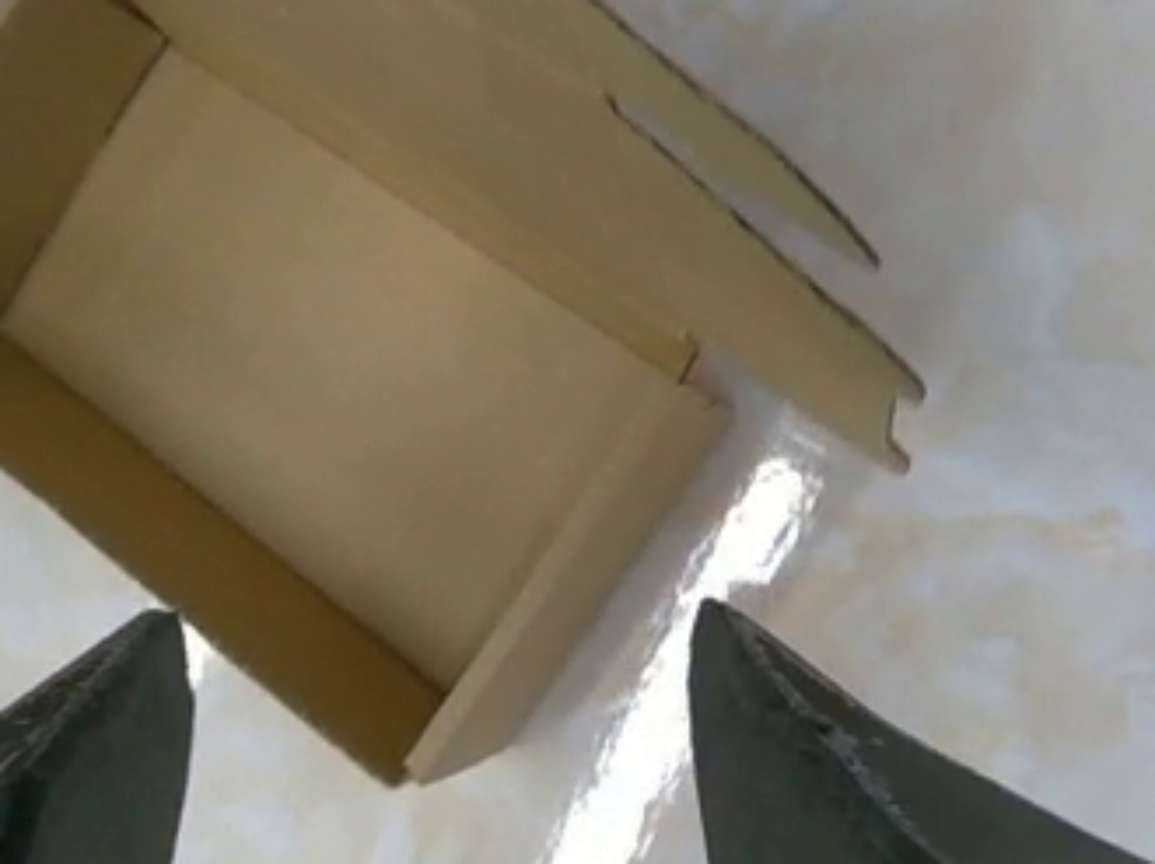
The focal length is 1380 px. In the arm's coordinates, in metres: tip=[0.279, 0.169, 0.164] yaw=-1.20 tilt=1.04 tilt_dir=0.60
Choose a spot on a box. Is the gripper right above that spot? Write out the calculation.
Box: pixel (292, 239)
Going straight down, the gripper lands at: (707, 633)
Error right in the picture ≈ -0.100 m
Error up in the picture ≈ 0.094 m
Picture right, in the arm's axes = (cos(yaw), sin(yaw)) = (cos(-1.20), sin(-1.20)) = (0.362, -0.932)
Picture up, in the arm's axes = (-sin(yaw), cos(yaw)) = (0.932, 0.362)
Move = error right × picture right + error up × picture up = -0.100 × (0.362, -0.932) + 0.094 × (0.932, 0.362) = (0.051, 0.127) m
Goal = tip + move = (0.279, 0.169) + (0.051, 0.127) = (0.330, 0.296) m
Length of the move = √(0.051² + 0.127²) = 0.137 m
Lined up (within 0.02 m)? 0.137 ≥ 0.02, so no
